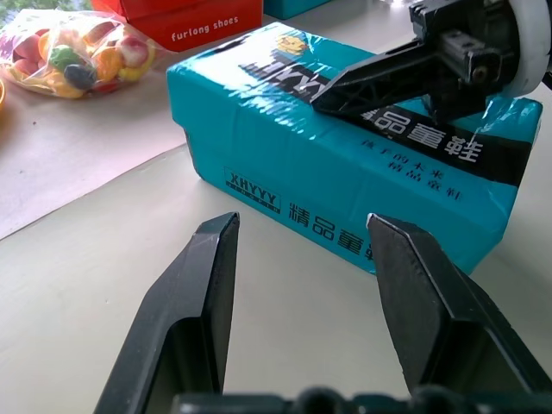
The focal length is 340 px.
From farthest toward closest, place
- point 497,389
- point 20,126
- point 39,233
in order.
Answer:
point 20,126
point 39,233
point 497,389

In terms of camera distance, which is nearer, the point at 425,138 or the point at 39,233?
the point at 425,138

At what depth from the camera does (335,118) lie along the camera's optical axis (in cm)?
19.6

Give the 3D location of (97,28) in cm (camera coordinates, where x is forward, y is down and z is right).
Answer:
(33.3, -18.3, -17.8)

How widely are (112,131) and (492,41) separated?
0.301 m

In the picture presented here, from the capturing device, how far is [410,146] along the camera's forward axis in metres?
0.184

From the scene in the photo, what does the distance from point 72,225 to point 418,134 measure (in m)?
0.248

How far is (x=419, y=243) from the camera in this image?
75 millimetres

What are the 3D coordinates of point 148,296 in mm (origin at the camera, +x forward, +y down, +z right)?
(66, 17, -25)

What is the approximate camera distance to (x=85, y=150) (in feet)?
0.983

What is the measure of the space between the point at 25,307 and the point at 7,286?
2.4 cm

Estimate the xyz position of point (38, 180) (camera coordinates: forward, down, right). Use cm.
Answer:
(27.8, -2.5, -19.7)

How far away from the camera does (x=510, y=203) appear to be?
0.162m

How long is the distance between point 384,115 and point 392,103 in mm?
12

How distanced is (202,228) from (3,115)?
365 mm

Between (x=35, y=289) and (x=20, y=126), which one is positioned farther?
(x=20, y=126)

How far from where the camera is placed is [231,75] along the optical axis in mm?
218

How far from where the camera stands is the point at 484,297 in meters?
0.063

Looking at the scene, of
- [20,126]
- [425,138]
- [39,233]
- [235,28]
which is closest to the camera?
[425,138]

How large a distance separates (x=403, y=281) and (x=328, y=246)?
15.6 cm

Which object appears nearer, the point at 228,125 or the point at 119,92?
the point at 228,125

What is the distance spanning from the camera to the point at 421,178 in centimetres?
16.9

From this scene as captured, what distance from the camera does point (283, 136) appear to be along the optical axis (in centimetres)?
19.4
